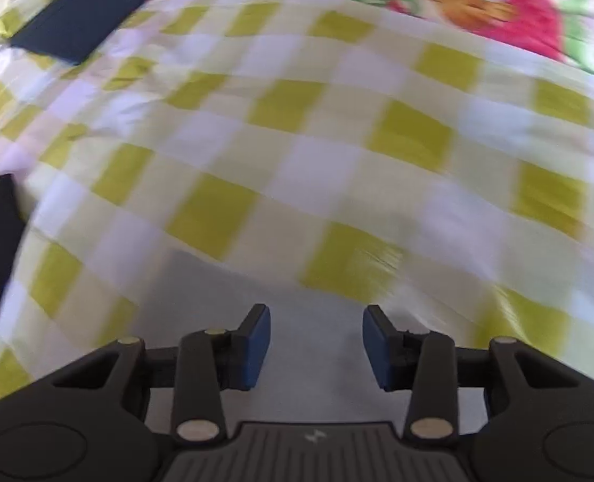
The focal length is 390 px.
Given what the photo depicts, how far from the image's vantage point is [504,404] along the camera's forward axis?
62mm

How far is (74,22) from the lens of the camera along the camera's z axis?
1.543 ft

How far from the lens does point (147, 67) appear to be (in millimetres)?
381

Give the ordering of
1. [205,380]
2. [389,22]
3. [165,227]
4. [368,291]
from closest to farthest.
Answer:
[205,380], [368,291], [165,227], [389,22]

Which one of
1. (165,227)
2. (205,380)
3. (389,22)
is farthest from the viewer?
(389,22)

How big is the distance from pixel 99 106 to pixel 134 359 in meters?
0.369

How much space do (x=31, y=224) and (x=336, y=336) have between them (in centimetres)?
28.8

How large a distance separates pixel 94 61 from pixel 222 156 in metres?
0.282

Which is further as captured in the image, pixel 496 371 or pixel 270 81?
pixel 270 81

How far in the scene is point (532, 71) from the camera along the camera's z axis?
0.932 ft

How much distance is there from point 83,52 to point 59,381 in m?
0.521

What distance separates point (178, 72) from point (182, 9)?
148 millimetres

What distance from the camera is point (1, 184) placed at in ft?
1.069

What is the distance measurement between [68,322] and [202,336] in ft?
0.727

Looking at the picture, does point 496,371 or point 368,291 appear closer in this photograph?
point 496,371

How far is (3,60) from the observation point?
420 millimetres

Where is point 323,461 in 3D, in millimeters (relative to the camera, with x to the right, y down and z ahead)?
(3, 32, 50)

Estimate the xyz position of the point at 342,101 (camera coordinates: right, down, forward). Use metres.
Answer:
(0.033, -0.104, 0.282)

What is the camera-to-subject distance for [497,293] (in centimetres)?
20.1

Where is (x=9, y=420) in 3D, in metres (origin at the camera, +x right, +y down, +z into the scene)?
(-0.049, 0.031, 0.049)

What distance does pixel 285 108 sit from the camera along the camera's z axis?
0.975 ft

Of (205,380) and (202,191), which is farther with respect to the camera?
(202,191)

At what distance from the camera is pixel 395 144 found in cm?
25.8
